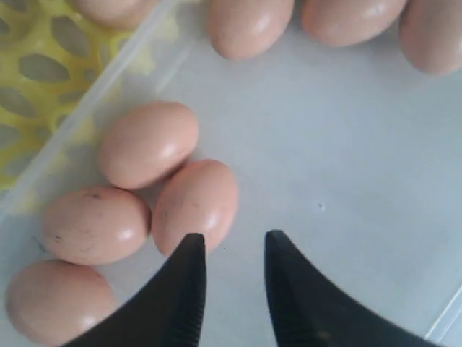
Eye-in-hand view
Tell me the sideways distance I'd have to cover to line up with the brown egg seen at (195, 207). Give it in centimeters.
Left by 1.8 cm

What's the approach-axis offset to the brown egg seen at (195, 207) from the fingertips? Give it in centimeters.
5.4 cm

